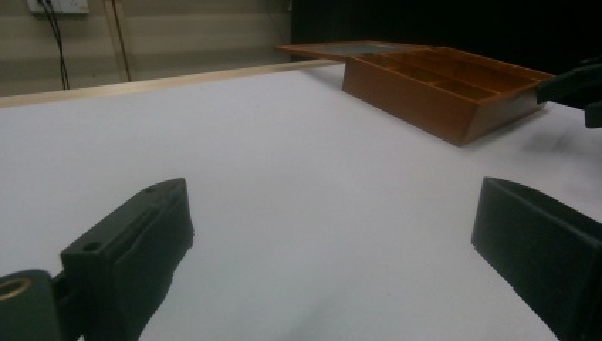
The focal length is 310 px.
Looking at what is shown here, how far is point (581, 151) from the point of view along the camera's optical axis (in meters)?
0.37

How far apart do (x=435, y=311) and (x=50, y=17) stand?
1471 mm

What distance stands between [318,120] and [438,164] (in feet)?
0.46

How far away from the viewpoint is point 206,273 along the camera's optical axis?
6.97 inches

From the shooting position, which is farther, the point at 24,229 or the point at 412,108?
the point at 412,108

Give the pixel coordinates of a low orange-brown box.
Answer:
(432,100)

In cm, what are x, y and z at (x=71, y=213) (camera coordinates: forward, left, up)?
(20.4, 15.3, -2.9)

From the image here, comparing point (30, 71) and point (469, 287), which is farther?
point (30, 71)

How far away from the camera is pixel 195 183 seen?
244 millimetres

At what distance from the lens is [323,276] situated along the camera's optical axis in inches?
7.23

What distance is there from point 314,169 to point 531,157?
0.25 metres

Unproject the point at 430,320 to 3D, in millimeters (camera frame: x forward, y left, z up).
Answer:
(166, -70, -81)

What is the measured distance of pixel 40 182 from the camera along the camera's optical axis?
0.743 ft

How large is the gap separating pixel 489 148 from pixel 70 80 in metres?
1.47

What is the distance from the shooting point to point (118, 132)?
29.7 centimetres

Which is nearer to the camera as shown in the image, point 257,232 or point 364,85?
point 257,232

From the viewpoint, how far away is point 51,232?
0.624 ft

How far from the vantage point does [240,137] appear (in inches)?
12.37
